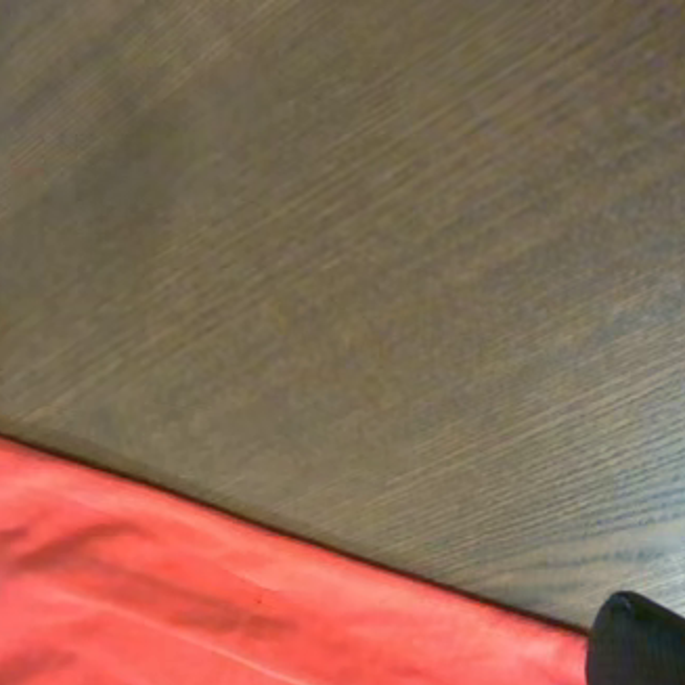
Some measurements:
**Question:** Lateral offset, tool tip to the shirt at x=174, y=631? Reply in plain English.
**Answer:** Estimate: 5.0 cm left.

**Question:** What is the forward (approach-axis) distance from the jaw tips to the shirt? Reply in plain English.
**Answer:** 18.2 cm forward.

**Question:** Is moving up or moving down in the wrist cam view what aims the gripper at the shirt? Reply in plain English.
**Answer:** I'd say down.

